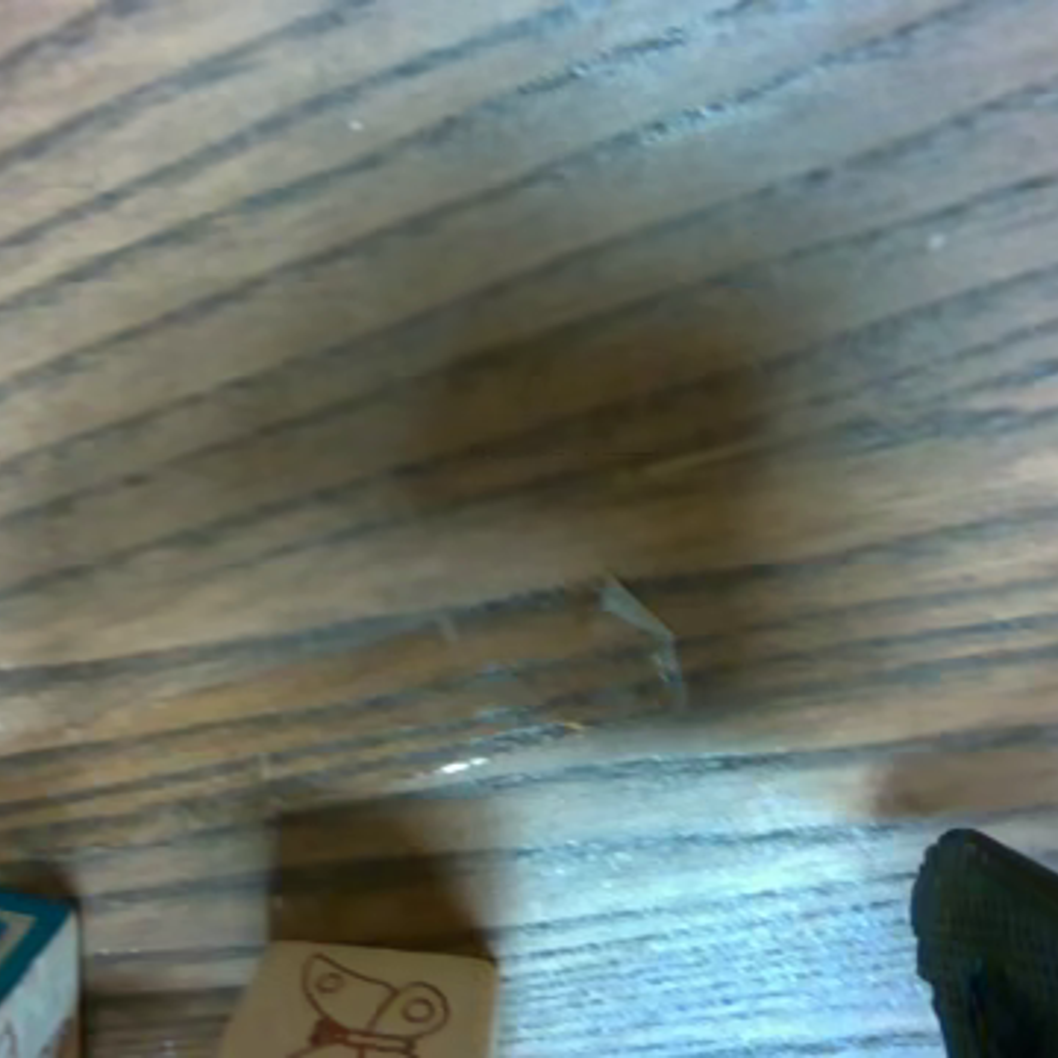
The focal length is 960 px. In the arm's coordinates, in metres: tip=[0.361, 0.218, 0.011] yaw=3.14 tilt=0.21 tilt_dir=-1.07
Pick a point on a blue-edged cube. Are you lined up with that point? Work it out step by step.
Blue-edged cube: pixel (19, 956)
Spot straight below the gripper: (476, 786)
Error right in the image ≈ -0.053 m
Error up in the image ≈ -0.020 m
Image right, in the arm's axes = (cos(yaw), sin(yaw)) = (cos(3.14), sin(3.14)) = (-1.000, 0.002)
Image up, in the arm's axes = (-sin(yaw), cos(yaw)) = (-0.002, -1.000)
Move = error right * image right + error up * image up = -0.053 * (-1.000, 0.002) + (-0.020) * (-0.002, -1.000) = (0.053, 0.020) m
Goal = tip + move = (0.361, 0.218) + (0.053, 0.020) = (0.414, 0.238) m
Distance to move = sqrt(0.053^2 + 0.020^2) = 0.057 m
Lined up (within 0.02 m)? 0.057 >= 0.02, so no
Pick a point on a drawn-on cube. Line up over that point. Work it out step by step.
Drawn-on cube: pixel (362, 1006)
Spot straight below the gripper: (476, 786)
Error right in the image ≈ -0.012 m
Error up in the image ≈ -0.024 m
Image right, in the arm's axes = (cos(yaw), sin(yaw)) = (cos(3.14), sin(3.14)) = (-1.000, 0.002)
Image up, in the arm's axes = (-sin(yaw), cos(yaw)) = (-0.002, -1.000)
Move = error right * image right + error up * image up = -0.012 * (-1.000, 0.002) + (-0.024) * (-0.002, -1.000) = (0.012, 0.024) m
Goal = tip + move = (0.361, 0.218) + (0.012, 0.024) = (0.373, 0.242) m
Distance to move = sqrt(0.012^2 + 0.024^2) = 0.027 m
Already lined up (within 0.02 m)? 0.027 >= 0.02, so no
